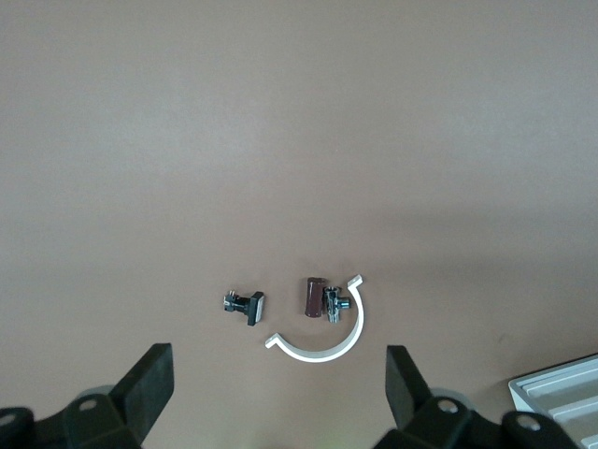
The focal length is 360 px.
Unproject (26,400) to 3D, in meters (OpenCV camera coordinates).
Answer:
(-0.506, 0.317, 0.662)

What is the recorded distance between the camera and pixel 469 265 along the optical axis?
59.9 cm

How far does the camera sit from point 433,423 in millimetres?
98

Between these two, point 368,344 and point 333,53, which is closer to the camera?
point 333,53

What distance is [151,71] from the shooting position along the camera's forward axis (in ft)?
1.85

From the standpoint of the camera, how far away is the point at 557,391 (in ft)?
1.98

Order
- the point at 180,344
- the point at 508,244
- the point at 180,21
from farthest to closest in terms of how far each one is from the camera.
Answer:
the point at 180,344 → the point at 508,244 → the point at 180,21

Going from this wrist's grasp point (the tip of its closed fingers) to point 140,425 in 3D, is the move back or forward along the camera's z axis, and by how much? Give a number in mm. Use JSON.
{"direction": "back", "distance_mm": 38}

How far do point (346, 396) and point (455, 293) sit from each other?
0.26m

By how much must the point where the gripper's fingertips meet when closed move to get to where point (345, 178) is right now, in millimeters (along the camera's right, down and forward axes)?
(80, -143, 418)

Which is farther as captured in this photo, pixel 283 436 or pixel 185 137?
pixel 283 436

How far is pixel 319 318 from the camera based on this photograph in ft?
2.04

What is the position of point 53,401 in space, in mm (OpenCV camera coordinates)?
(-457, 319, 661)

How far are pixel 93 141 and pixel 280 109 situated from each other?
1.012 feet

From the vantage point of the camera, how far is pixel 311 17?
0.55m

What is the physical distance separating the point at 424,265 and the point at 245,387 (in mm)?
381

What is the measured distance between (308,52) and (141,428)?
0.55m

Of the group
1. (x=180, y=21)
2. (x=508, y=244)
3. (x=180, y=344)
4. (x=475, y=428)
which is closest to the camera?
(x=475, y=428)

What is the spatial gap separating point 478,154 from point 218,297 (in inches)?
19.18

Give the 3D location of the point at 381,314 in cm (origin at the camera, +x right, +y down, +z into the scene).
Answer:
(13.6, 14.7, 61.7)

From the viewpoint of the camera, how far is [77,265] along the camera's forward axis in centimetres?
61.8

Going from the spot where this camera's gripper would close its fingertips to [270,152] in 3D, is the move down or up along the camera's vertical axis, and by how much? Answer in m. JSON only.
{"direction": "up", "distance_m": 0.184}

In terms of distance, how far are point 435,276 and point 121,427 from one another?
58.1cm

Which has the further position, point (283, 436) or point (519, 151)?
point (283, 436)

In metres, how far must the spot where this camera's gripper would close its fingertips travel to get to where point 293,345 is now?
0.49

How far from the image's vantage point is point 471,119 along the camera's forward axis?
0.56m

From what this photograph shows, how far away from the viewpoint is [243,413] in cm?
65.4
